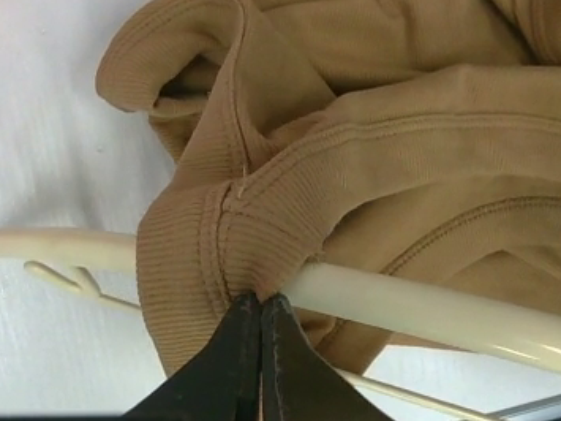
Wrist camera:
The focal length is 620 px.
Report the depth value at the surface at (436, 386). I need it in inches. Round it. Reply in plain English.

From the lens, the surface at (436, 386) is about 12 inches away.

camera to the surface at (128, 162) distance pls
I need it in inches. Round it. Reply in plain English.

Along the camera's viewing axis, the surface at (128, 162) is 10 inches out.

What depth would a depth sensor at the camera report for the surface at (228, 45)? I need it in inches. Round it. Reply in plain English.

In camera coordinates, the surface at (228, 45) has a depth of 9 inches.

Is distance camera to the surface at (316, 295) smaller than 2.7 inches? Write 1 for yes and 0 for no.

0

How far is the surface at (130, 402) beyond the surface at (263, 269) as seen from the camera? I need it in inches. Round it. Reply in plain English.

The depth of the surface at (130, 402) exceeds that of the surface at (263, 269) by 5 inches.

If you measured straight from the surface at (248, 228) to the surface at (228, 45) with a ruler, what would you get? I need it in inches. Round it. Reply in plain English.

Between the surface at (248, 228) and the surface at (228, 45), the distance is 4 inches.

